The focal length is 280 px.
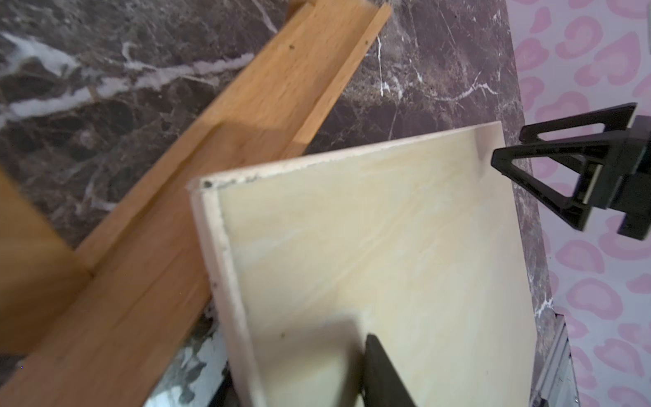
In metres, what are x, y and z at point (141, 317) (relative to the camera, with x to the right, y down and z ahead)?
(-0.045, 0.026, 0.066)

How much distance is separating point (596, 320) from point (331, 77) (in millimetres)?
715

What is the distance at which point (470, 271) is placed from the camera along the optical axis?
196 mm

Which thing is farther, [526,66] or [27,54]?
[526,66]

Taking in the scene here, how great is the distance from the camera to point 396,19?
9.64 inches

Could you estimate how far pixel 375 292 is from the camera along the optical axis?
0.334 feet

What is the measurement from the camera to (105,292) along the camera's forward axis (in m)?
0.065

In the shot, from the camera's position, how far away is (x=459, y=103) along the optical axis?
0.320m

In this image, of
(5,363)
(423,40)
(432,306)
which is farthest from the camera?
(423,40)

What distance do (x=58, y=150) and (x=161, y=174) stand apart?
5.5 cm

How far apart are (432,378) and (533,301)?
438mm

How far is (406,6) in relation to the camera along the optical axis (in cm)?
25.7

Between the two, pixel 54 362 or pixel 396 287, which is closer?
pixel 54 362

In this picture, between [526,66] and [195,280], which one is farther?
[526,66]

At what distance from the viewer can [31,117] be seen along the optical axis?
8.9 centimetres

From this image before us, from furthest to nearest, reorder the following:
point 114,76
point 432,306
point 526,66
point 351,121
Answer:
point 526,66 > point 351,121 > point 432,306 > point 114,76

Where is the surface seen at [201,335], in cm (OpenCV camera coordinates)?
(-5.6, 5.5, 12.3)

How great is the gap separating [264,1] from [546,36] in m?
0.596

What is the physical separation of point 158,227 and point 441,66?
31.4cm

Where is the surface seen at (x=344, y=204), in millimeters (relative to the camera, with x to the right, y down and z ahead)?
(6, 0, 94)

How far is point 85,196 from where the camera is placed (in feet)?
0.321

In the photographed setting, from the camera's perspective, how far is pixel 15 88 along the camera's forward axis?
0.086m
